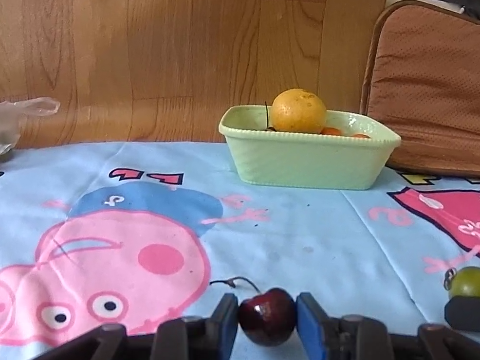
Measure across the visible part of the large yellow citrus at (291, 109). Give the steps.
Real span ≈ 6.6 cm
Opposite edges: (270, 108), (326, 112)
Span in pixels = √((326 − 270)² + (112 − 108)²) = 56 px
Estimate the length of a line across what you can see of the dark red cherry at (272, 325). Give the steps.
Real span ≈ 2.2 cm
Opposite edges: (258, 294), (280, 344)
Span in pixels = √((280 − 258)² + (344 − 294)²) = 55 px
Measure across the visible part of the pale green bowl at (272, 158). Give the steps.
Real span ≈ 15.1 cm
Opposite edges: (226, 142), (390, 154)
Span in pixels = √((390 − 226)² + (154 − 142)²) = 164 px
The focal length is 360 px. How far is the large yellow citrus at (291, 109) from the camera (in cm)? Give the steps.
Distance = focal length × real span ÷ span in pixels = 360 × 6.6 ÷ 56 = 42.4 cm
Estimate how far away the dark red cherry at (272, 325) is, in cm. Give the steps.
Distance = focal length × real span ÷ span in pixels = 360 × 2.2 ÷ 55 = 14.4 cm
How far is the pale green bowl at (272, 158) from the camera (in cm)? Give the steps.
Distance = focal length × real span ÷ span in pixels = 360 × 15.1 ÷ 164 = 33.1 cm
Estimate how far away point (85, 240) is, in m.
0.239
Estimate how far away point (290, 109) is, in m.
0.403
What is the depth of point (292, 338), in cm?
17.4
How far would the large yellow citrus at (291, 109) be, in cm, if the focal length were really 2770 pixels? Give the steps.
Distance = focal length × real span ÷ span in pixels = 2770 × 6.6 ÷ 56 = 326.5 cm
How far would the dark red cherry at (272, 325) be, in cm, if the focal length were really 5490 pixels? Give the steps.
Distance = focal length × real span ÷ span in pixels = 5490 × 2.2 ÷ 55 = 219.6 cm
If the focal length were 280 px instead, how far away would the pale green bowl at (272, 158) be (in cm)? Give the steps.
Distance = focal length × real span ÷ span in pixels = 280 × 15.1 ÷ 164 = 25.8 cm
